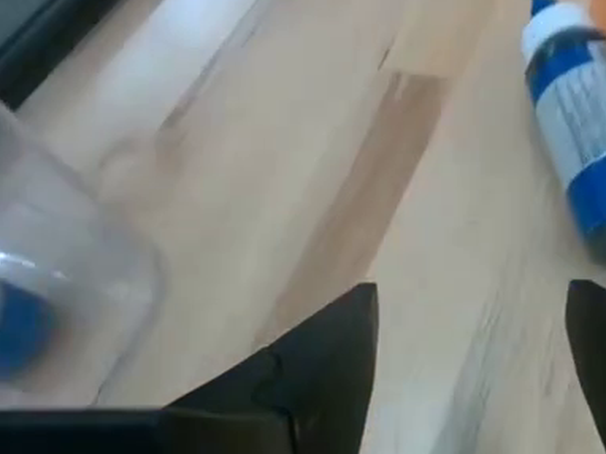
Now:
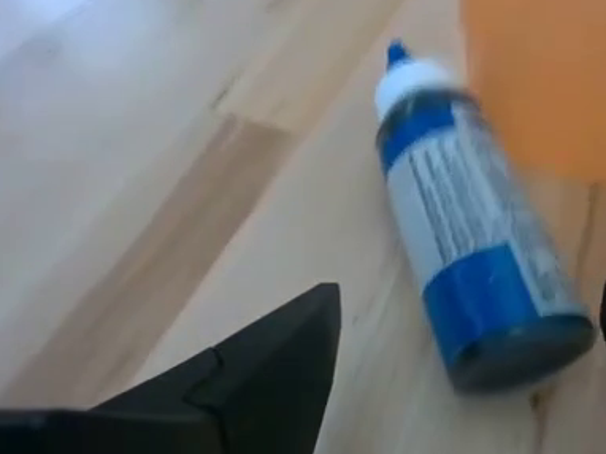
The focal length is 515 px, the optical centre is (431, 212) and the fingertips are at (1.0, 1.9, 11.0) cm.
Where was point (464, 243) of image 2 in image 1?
[598, 151]
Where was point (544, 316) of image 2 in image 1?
out of view
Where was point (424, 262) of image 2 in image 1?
[569, 167]
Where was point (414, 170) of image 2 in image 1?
[559, 98]
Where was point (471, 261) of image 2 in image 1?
[603, 163]
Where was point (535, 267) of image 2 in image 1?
out of view
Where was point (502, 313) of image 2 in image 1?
out of view
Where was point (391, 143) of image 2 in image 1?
[538, 79]
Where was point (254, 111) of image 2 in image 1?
[414, 65]
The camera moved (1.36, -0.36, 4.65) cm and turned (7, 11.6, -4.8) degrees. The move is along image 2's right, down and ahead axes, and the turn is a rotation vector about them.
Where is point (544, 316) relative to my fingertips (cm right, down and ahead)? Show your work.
Same point in image 1: out of view, so can't triangulate
Estimated depth ≈ 10.4 cm
Right of the camera = (x − centre x) × depth ÷ focal length = (544 − 431) × 10.4 ÷ 515 = 2.3 cm
Down from the camera = (y − centre y) × depth ÷ focal length = (316 − 212) × 10.4 ÷ 515 = 2.1 cm
Offset = (right, down, depth) − fingertips = (2.3, 2.1, 10.4) − (1.0, 1.9, 11.0) = (1.3, 0.2, -0.6) cm
Between the fingers? yes
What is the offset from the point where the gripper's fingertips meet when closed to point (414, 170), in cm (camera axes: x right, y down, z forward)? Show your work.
Same point in image 1: (559, 98)
Lens distortion: small
Corrected for the turn = (559, 98) rotated by (-7, -11.6, 4.8) degrees = (457, 171)
Disparity in x = 457 − 414 = 43 px
Pixels from centre = 457 − 431 = 26 px
Depth = (focal length × move right − pixels from centre × move ahead) ÷ disparity = (515 × 1.36 − 26 × 4.65) ÷ 43 = (700.4 − 120.9) ÷ 43 = 579.5 ÷ 43 = 13.5 cm
Right of the camera = (x − centre x) × depth ÷ focal length = (414 − 431) × 13.5 ÷ 515 = -0.4 cm
Down from the camera = (y − centre y) × depth ÷ focal length = (170 − 212) × 13.5 ÷ 515 = -1.1 cm
Offset = (right, down, depth) − fingertips = (-0.4, -1.1, 13.5) − (1.0, 1.9, 11.0) = (-1.4, -3.0, 2.5) cm
Between the fingers? no
